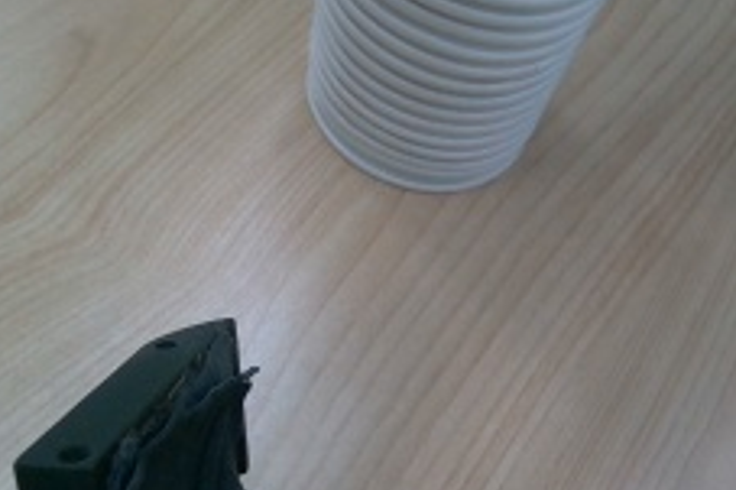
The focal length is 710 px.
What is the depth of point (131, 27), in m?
0.208
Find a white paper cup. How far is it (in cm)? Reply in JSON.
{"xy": [445, 37], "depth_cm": 15.9}
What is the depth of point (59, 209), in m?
0.182
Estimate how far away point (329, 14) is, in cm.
17.7
